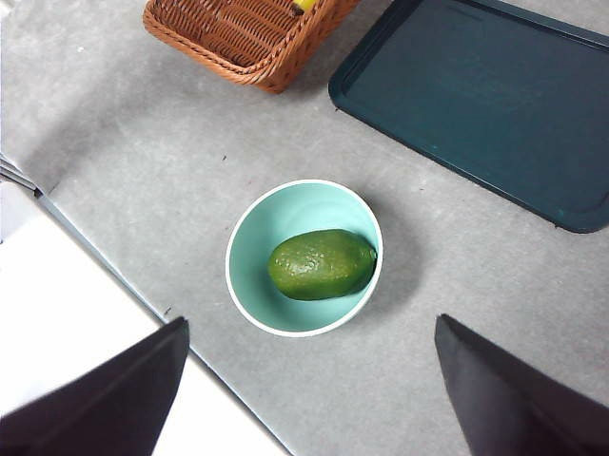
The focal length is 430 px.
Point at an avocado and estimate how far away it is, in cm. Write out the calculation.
Pixel: (321, 262)
Endpoints: (316, 230), (327, 298)
Size in pixels = √((327 − 316)² + (298 − 230)²) = 69 px
Physical size ≈ 5.2 cm
Depth = focal length × physical size ÷ size in pixels = 430 × 5.2 ÷ 69 = 32.4 cm
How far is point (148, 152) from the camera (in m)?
0.464
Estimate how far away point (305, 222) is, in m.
0.364
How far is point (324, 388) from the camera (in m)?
0.328
